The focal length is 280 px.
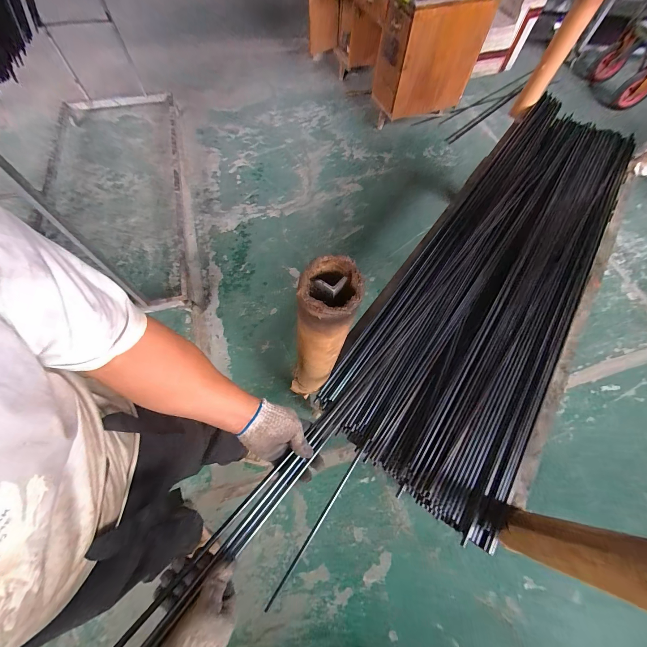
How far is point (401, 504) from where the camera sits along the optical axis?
1158mm

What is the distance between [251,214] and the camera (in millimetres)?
1827

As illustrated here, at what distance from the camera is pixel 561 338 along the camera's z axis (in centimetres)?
85.8

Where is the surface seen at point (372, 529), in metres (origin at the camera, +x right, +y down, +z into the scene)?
(0.198, 0.828, 1.122)

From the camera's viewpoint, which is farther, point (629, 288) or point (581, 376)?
point (629, 288)

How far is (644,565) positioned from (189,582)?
0.635 m

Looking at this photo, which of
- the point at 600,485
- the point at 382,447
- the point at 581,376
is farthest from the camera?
the point at 581,376

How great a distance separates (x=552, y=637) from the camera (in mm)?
1028

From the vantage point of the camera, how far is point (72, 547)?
284mm

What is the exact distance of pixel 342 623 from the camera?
101.0 centimetres

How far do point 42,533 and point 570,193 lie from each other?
1.687m

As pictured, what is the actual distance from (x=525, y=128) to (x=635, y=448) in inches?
62.66

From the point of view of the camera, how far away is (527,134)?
1.253 m

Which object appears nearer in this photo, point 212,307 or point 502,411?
point 502,411

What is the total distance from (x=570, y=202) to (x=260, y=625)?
197.1 centimetres

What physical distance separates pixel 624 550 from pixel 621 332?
5.766ft

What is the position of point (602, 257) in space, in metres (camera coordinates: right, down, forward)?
(1.048, -0.249, 1.050)

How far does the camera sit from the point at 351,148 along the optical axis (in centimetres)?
225.6

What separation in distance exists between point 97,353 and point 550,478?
171.5 centimetres

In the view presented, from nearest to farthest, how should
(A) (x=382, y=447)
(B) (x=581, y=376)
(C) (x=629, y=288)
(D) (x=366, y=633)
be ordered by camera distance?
(A) (x=382, y=447) → (D) (x=366, y=633) → (B) (x=581, y=376) → (C) (x=629, y=288)

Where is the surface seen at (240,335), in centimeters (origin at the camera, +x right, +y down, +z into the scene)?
(-44.1, 6.6, 148.5)

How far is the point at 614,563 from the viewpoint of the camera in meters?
0.396
